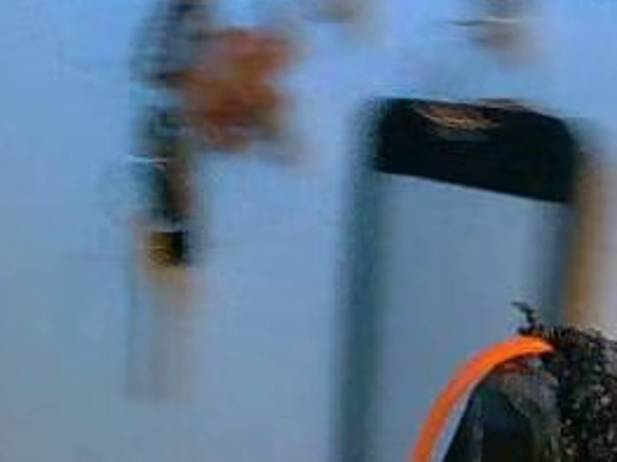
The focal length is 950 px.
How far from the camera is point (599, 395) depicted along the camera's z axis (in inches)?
3.27

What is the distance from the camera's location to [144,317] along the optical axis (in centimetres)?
29.9

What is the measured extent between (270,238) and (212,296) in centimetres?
2.9

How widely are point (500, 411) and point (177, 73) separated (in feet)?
0.68

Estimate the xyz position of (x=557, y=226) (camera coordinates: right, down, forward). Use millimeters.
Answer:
(57, -1, 213)

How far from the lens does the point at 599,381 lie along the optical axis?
0.09 metres

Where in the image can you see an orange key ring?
[446,409]

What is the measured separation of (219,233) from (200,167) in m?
0.02

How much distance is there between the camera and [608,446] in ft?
0.26

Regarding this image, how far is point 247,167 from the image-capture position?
0.872ft

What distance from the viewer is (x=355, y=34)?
23.9 cm

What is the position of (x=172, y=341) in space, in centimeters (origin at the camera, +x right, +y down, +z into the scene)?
(-3.9, 3.3, 29.4)

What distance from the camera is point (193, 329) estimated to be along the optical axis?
28.8 centimetres

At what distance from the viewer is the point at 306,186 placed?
256mm
